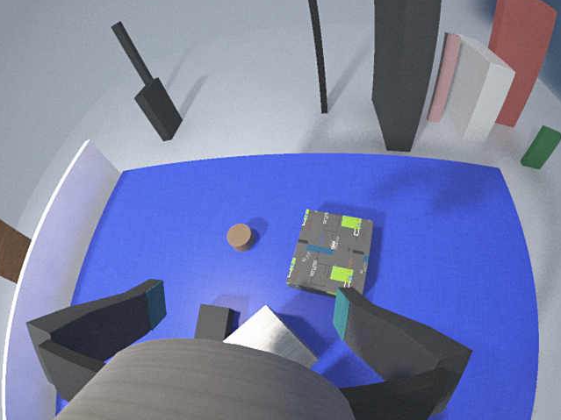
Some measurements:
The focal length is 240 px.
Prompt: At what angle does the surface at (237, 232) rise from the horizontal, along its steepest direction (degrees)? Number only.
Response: 0

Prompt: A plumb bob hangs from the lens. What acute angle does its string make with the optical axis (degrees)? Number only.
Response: 33

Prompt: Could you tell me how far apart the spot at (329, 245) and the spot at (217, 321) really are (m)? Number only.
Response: 0.161

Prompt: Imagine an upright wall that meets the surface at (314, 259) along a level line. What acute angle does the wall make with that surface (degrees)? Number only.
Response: 90

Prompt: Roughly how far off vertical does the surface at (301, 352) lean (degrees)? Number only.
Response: 89

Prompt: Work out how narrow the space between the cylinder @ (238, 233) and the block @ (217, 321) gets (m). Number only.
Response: 0.081

